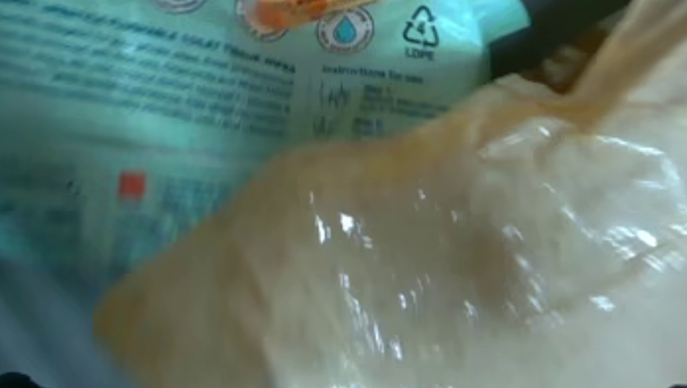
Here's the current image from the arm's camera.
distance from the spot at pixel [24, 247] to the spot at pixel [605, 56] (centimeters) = 12
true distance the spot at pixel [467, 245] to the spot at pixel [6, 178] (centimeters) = 9
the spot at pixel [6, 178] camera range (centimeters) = 13
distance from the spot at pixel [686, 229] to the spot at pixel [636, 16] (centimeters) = 4
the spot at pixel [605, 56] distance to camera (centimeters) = 13
